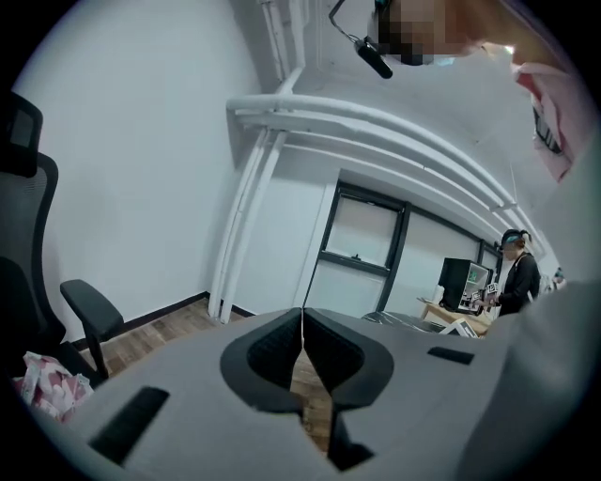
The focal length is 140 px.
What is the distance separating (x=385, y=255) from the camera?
1.532 meters

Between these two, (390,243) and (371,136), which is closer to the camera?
(371,136)

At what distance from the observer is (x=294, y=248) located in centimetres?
132.4

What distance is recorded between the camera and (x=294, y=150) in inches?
53.66

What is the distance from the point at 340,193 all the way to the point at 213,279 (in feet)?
5.317

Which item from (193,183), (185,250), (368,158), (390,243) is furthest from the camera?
(390,243)

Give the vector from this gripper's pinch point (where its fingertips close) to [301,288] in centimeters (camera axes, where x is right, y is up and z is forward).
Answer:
(1.1, -43.3, 119.6)

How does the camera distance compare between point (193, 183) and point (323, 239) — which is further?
point (323, 239)

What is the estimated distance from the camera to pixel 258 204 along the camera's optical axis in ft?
3.894

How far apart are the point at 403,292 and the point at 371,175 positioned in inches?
56.23

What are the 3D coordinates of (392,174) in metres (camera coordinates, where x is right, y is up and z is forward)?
(0.959, 0.667, 1.242)

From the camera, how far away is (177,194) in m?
0.839

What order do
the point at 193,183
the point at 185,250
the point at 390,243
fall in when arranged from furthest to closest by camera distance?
the point at 390,243
the point at 185,250
the point at 193,183

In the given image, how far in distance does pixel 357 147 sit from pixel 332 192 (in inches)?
21.56

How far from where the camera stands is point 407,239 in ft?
4.817

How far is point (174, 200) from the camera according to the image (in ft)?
2.703

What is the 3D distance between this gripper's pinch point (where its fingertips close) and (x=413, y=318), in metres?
1.004

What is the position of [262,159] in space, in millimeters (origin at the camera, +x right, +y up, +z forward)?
(-360, 762, 1232)

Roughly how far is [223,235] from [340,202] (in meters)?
1.297

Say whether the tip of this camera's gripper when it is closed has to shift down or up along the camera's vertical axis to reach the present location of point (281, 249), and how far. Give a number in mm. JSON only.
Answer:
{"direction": "down", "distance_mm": 53}

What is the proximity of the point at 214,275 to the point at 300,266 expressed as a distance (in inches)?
32.35

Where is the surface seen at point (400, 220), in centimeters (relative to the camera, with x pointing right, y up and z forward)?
(121.2, 21.7, 148.4)

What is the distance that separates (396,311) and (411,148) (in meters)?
1.784

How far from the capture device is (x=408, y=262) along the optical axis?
1453 millimetres

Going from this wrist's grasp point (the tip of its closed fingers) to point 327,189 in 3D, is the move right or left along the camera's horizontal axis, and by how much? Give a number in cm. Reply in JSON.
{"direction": "right", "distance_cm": 25.7}

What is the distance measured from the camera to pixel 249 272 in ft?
4.451

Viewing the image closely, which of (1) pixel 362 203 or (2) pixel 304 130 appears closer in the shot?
(2) pixel 304 130
